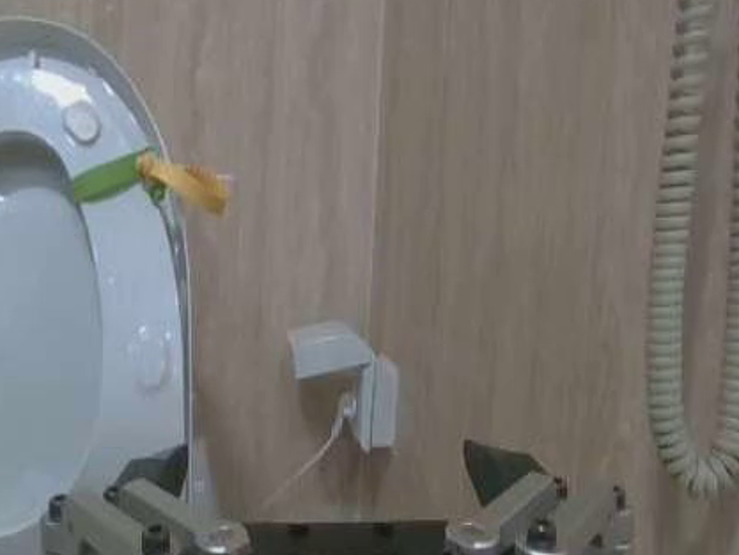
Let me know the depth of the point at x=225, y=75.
907 millimetres
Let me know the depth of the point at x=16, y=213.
586 millimetres
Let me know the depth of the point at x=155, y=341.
554 millimetres
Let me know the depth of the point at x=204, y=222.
910 millimetres
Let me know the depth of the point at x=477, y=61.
657 millimetres
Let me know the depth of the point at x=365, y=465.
985 millimetres
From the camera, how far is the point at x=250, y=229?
937 millimetres
